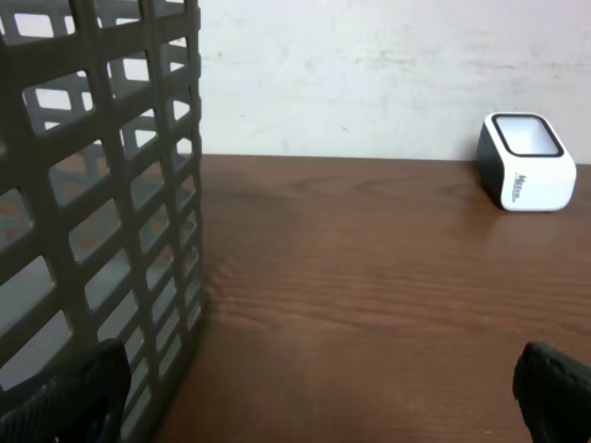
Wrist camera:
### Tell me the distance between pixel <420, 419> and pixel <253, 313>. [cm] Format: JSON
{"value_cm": 15.5}

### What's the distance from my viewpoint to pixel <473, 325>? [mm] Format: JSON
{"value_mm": 324}

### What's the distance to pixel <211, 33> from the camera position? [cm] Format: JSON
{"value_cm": 54.4}

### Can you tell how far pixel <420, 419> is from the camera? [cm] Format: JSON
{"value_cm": 25.8}

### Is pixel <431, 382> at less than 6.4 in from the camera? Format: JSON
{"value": false}

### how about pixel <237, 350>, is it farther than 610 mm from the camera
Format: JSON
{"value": false}

